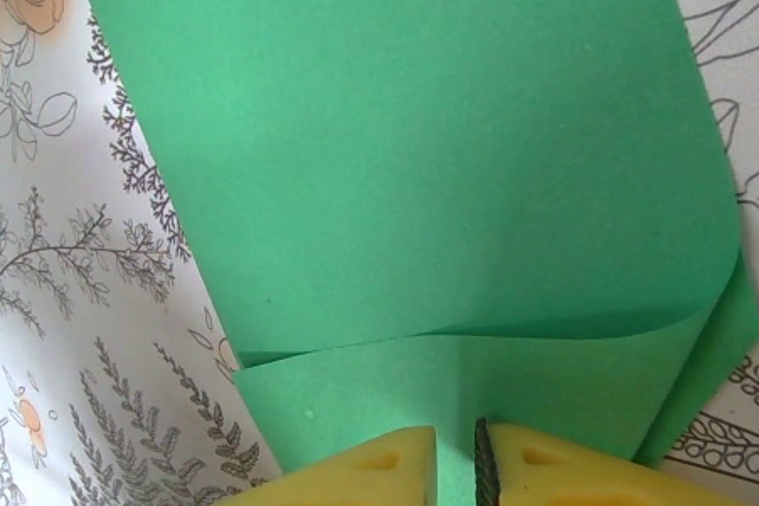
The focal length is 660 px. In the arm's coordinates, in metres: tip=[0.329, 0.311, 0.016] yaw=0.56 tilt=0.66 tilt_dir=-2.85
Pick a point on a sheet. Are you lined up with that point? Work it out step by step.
Sheet: at (382, 103)
Spot straight below the gripper: (471, 443)
Offset right in the image ≈ -0.013 m
Offset up in the image ≈ 0.048 m
Image right, in the arm's axes = (cos(yaw), sin(yaw)) = (cos(0.56), sin(0.56)) = (0.847, 0.531)
Image up, in the arm's axes = (-sin(yaw), cos(yaw)) = (-0.531, 0.847)
Move = offset right * image right + offset up * image up = -0.013 * (0.847, 0.531) + 0.048 * (-0.531, 0.847) = (-0.036, 0.034) m
New position = tip + move = (0.329, 0.311) + (-0.036, 0.034) = (0.293, 0.345) m
Length of the move = sqrt((-0.036)^2 + 0.034^2) = 0.050 m
Lined up (within 0.02 m)? 0.050 >= 0.02, so no
